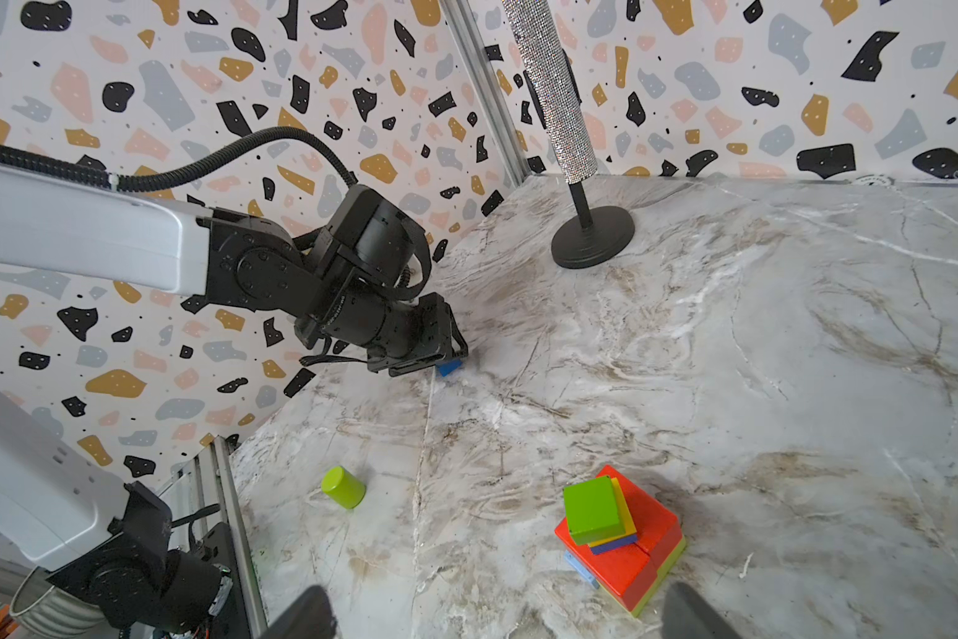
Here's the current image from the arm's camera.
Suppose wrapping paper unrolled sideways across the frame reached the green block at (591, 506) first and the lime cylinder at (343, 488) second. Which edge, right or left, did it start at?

Right.

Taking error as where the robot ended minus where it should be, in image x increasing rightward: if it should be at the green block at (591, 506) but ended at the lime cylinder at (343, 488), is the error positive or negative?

Negative.

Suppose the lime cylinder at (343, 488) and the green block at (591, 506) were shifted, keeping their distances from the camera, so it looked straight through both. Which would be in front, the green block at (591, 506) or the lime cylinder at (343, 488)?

The green block.

